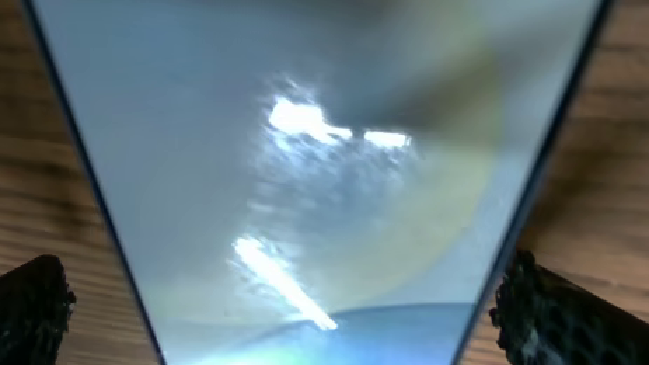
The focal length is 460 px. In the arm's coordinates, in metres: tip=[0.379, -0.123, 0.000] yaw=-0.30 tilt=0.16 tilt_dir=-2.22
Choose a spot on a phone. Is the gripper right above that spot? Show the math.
Phone: at (317, 27)
Spot straight below the gripper: (287, 283)
Gap right in the picture: about 0.003 m
Gap up in the picture: about 0.057 m
Picture right, in the arm's axes = (cos(yaw), sin(yaw)) = (cos(-0.30), sin(-0.30)) = (0.955, -0.296)
Picture up, in the arm's axes = (-sin(yaw), cos(yaw)) = (0.296, 0.955)
Move = gap right * picture right + gap up * picture up = 0.003 * (0.955, -0.296) + 0.057 * (0.296, 0.955) = (0.020, 0.054) m
Goal = tip + move = (0.379, -0.123) + (0.020, 0.054) = (0.399, -0.069) m
Length of the move = sqrt(0.020^2 + 0.054^2) = 0.058 m
Lined up (within 0.02 m)? 0.058 >= 0.02, so no
